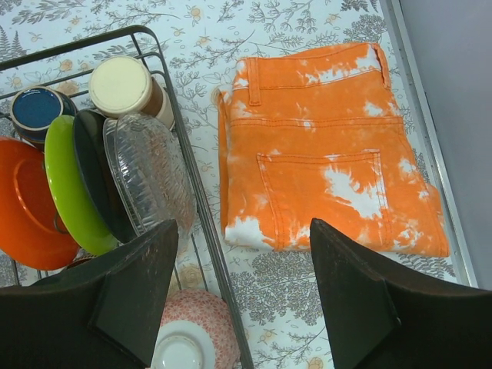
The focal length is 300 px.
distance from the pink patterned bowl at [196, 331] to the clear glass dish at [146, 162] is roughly 17.5 centimeters
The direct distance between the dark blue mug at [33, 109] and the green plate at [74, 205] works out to 12.9 centimeters.
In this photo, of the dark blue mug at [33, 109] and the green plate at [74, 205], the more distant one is the dark blue mug.
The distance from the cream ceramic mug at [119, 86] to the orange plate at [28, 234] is 16.5 centimeters.
